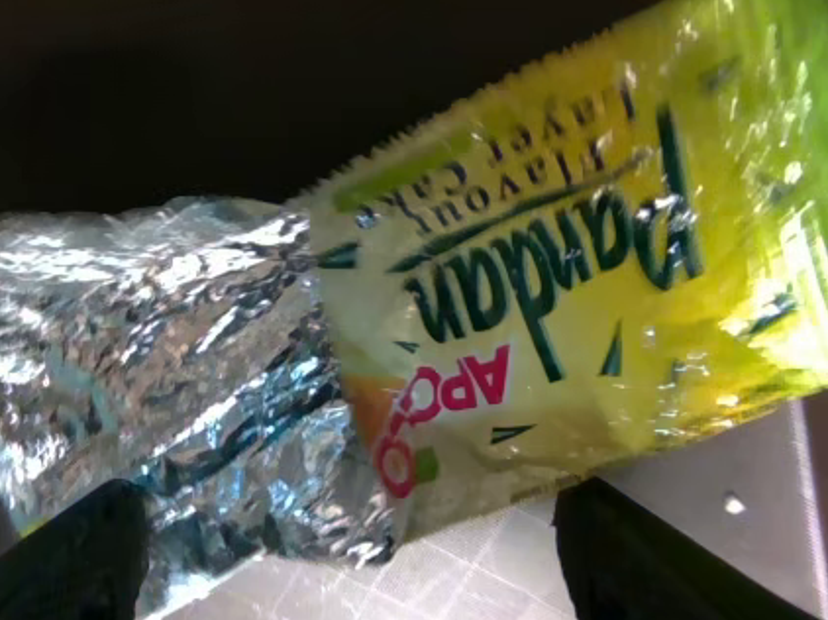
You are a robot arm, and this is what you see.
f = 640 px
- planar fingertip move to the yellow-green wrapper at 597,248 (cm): right 3.4; up 4.0
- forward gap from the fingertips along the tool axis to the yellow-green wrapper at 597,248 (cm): 0.7
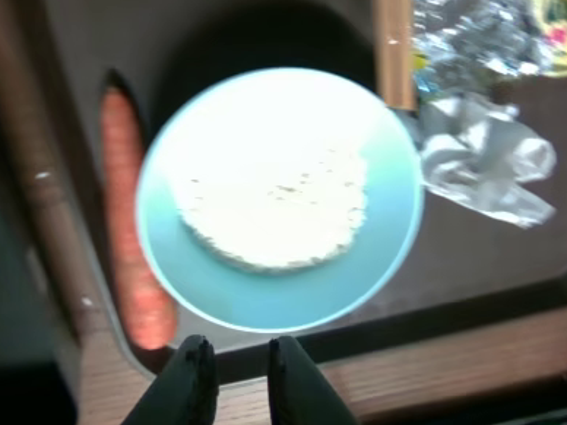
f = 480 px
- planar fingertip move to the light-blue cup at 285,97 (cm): right 2.3; up 1.5
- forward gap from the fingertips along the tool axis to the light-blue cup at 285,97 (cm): 14.7
